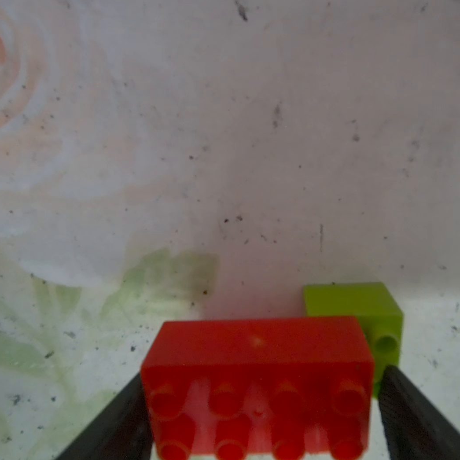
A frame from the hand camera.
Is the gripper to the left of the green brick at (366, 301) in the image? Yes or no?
yes

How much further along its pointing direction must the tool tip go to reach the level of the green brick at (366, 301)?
Approximately 1.8 centimeters.

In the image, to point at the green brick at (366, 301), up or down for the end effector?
It has to go up to point at the green brick at (366, 301).

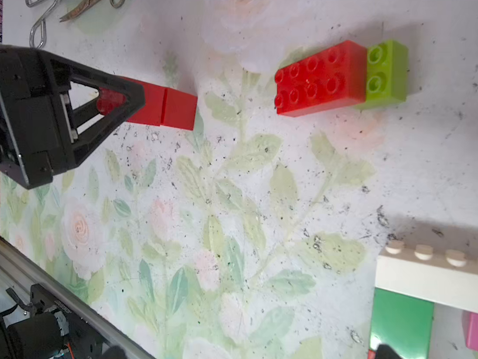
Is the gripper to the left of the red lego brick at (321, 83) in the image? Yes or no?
yes

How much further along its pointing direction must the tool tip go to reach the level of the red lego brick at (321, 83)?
Approximately 13.7 centimeters.

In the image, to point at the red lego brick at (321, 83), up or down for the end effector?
It has to go up to point at the red lego brick at (321, 83).

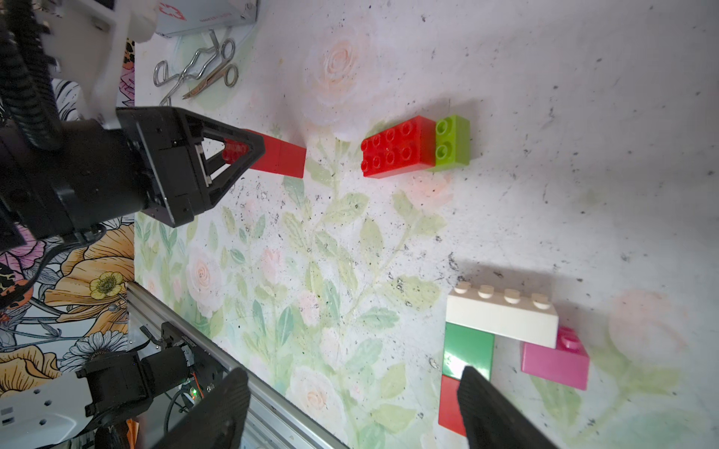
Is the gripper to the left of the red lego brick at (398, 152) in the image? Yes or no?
yes

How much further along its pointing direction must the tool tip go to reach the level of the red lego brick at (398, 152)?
Approximately 13.8 centimeters.

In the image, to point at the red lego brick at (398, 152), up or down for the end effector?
It has to go up to point at the red lego brick at (398, 152).

